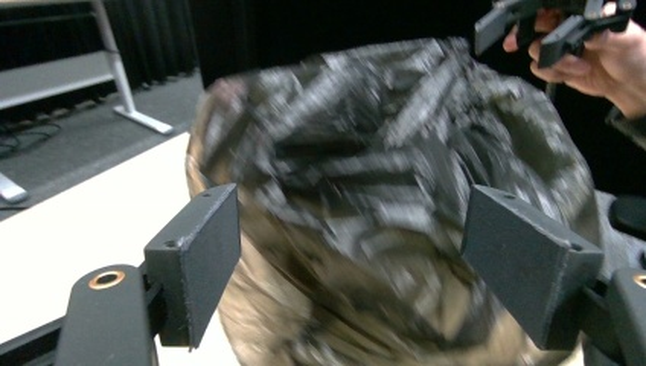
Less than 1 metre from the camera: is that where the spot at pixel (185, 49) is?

no

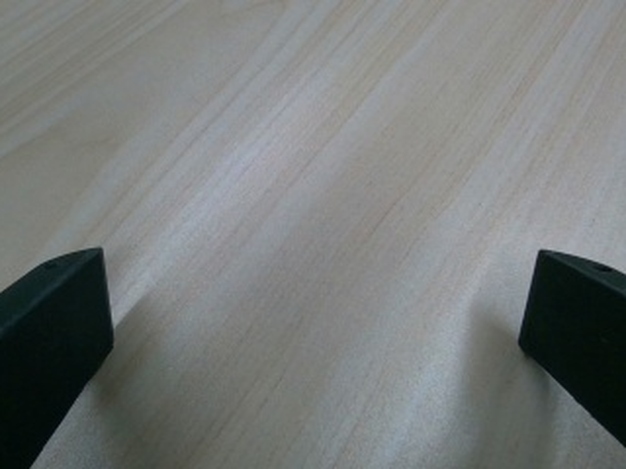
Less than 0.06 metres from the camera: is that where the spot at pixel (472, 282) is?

no

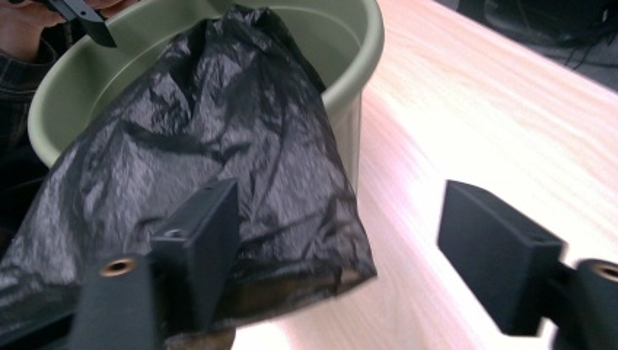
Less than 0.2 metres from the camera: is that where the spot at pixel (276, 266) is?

yes

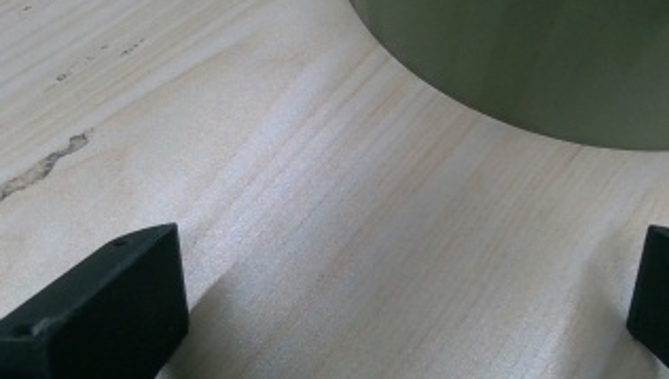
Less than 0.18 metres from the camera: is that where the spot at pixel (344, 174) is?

yes

